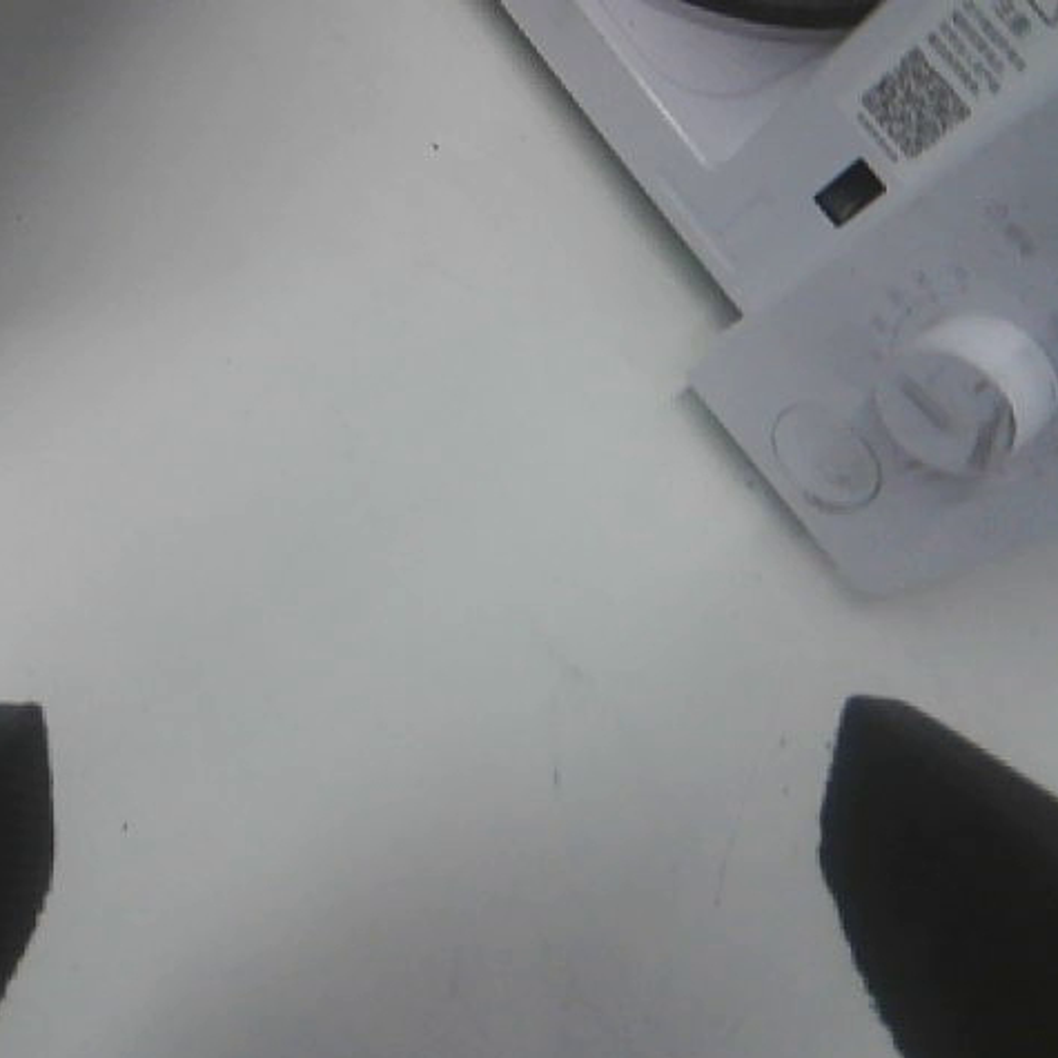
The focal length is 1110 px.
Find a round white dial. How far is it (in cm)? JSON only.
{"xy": [967, 395], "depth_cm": 25.9}
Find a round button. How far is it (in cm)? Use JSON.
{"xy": [829, 462], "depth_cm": 33.1}
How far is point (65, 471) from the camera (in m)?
0.317
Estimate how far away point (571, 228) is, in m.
0.386
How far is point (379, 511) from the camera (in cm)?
33.7
